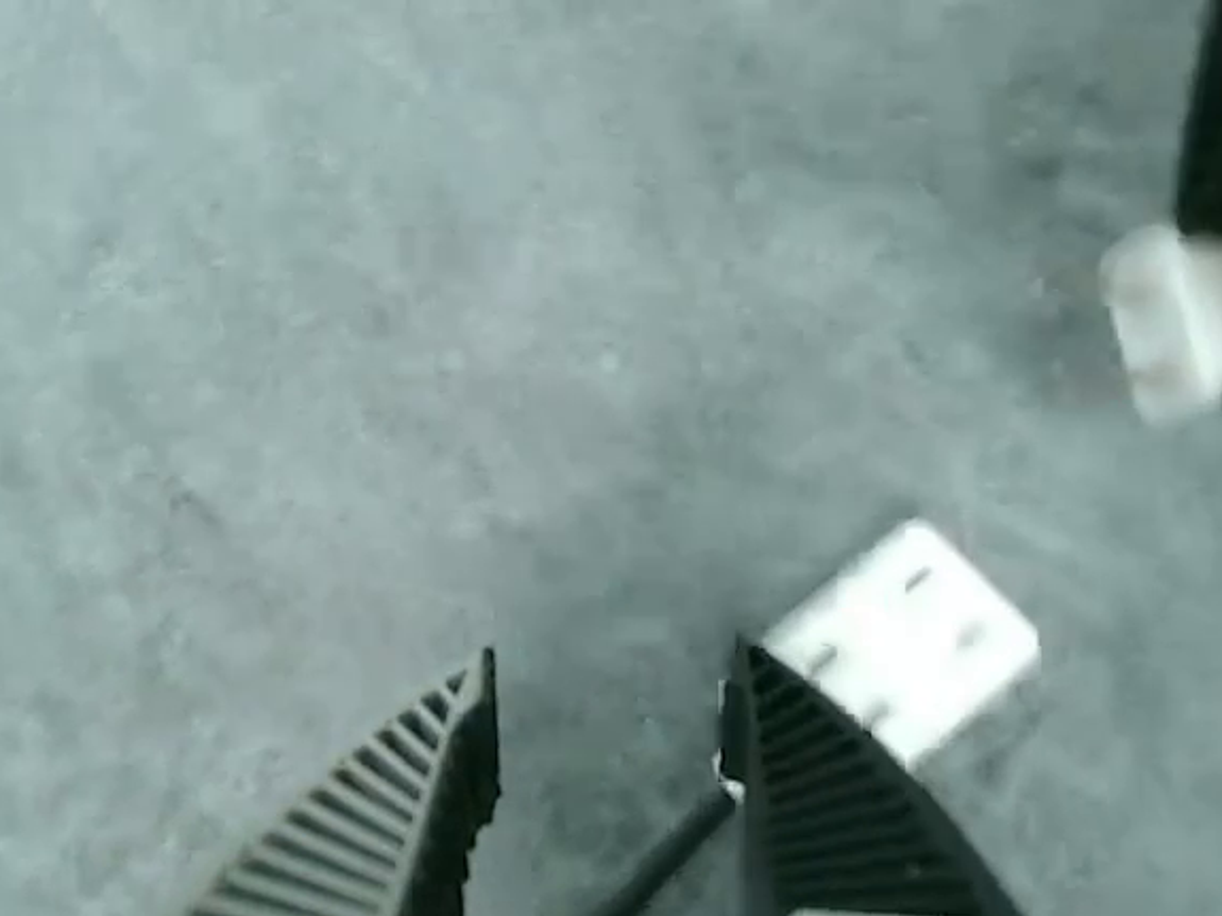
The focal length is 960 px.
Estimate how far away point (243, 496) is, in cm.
21.5
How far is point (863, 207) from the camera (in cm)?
22.6
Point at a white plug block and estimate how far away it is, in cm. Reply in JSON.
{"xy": [908, 638], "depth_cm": 16.2}
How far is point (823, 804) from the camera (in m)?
0.100
